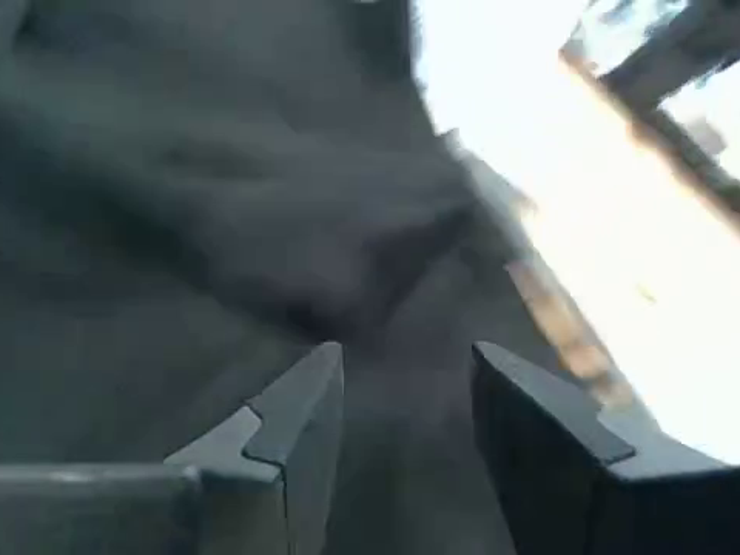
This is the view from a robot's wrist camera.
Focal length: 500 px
line length point (711,438) to point (332,235) (cm) ... 29.2
point (697,370) z distance from camera (cm) ... 34.9
point (495,167) z distance from camera (cm) ... 33.4
point (153,56) camera depth (cm) ... 19.0
camera depth of point (711,438) (cm) ... 32.0
3D distance between point (56,252) and point (495,167) (cm) ... 26.6
